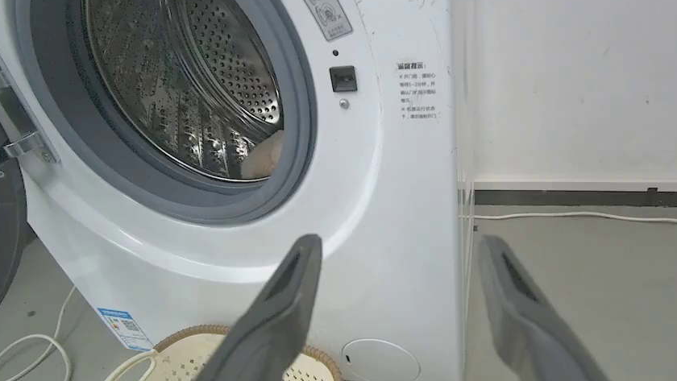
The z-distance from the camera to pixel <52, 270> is 109.8 cm.
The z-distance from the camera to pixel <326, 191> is 43.0 cm.
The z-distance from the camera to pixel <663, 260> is 68.5 cm.
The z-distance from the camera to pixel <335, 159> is 40.7 cm.
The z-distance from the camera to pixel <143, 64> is 60.4 cm.
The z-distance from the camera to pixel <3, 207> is 50.1 cm.
